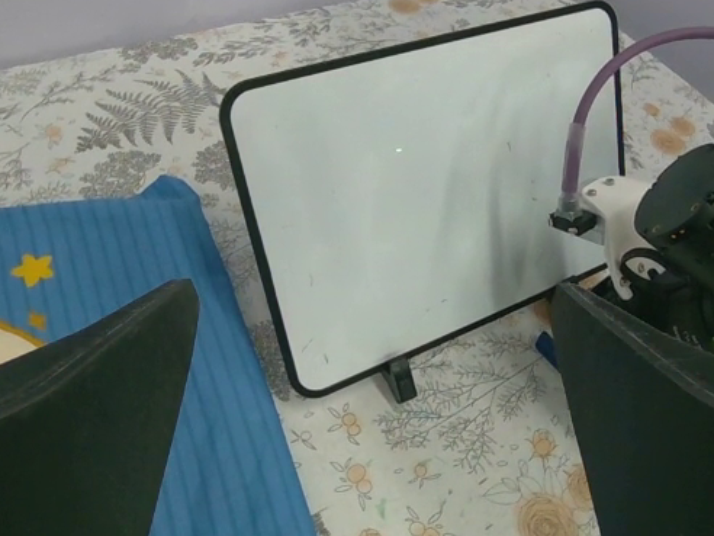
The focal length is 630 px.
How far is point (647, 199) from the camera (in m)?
0.31
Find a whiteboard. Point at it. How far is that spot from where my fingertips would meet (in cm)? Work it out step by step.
Where the fingertips would meet: at (377, 296), depth: about 14.9 cm
Whiteboard: at (398, 141), depth: about 39.2 cm
Forward = object depth - fingertip depth = 39.2 - 14.9 = 24.3 cm
Right of the fingertips: about 1.0 cm
Down from the fingertips: about -6.6 cm
Distance = sqrt(forward^2 + right^2 + down^2) = sqrt(24.3^2 + 1.0^2 + (-6.6)^2) = 25.2 cm
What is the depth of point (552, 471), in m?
0.42
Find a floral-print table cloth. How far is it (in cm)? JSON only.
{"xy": [444, 475], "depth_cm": 41.3}
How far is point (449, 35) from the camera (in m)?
0.40
